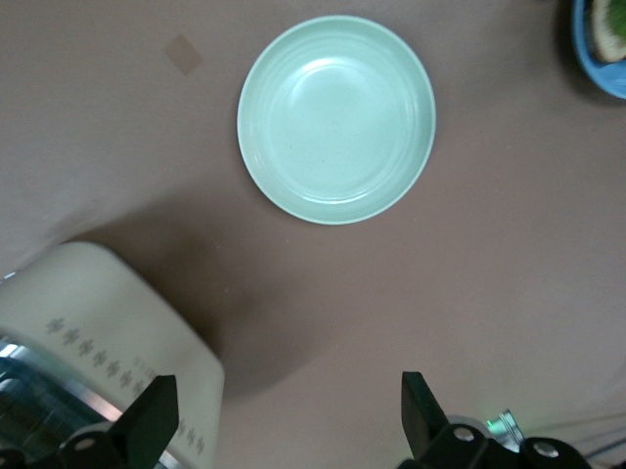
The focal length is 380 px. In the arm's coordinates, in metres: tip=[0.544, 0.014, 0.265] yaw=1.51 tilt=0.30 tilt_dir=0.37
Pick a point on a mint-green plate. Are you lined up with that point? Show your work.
Mint-green plate: pixel (335, 117)
Spot straight below the gripper: (274, 209)
Gap right in the picture ≈ 0.067 m
Gap up in the picture ≈ 0.095 m
Picture right, in the arm's axes = (cos(yaw), sin(yaw)) = (cos(1.51), sin(1.51)) = (0.061, 0.998)
Picture up, in the arm's axes = (-sin(yaw), cos(yaw)) = (-0.998, 0.061)
Move = gap right * picture right + gap up * picture up = 0.067 * (0.061, 0.998) + 0.095 * (-0.998, 0.061) = (-0.091, 0.073) m
Goal = tip + move = (0.544, 0.014) + (-0.091, 0.073) = (0.453, 0.087) m
Distance to move = sqrt((-0.091)^2 + 0.073^2) = 0.117 m
Lined up (within 0.02 m)? 0.117 >= 0.02, so no
